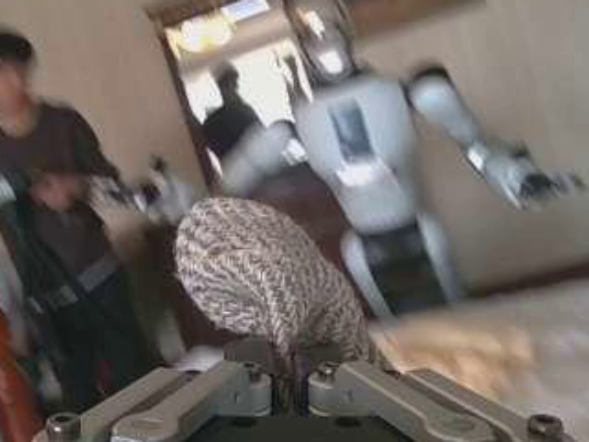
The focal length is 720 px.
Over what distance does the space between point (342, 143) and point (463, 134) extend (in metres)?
0.31

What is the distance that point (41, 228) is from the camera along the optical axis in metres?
2.26

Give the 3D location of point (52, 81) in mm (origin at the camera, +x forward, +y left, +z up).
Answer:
(3776, 1311, 754)

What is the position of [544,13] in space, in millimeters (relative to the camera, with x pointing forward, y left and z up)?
(3359, -1149, 961)

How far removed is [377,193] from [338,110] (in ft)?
0.76

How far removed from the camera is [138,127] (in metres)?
3.75

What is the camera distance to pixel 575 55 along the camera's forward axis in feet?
11.06

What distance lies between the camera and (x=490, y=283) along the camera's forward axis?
3.64m

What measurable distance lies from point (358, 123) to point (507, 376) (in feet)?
2.40

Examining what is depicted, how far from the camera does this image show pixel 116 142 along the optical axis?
3.79 m

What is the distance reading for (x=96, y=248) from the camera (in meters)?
2.35

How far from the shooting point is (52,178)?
2145 millimetres

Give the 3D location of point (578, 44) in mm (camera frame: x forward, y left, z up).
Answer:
(3361, -1304, 813)

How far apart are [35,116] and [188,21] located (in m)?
1.51

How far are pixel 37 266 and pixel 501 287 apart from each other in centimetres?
231.6

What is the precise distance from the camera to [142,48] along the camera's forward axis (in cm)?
366.8

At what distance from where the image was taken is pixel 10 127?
2200 millimetres

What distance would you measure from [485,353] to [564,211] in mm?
2462
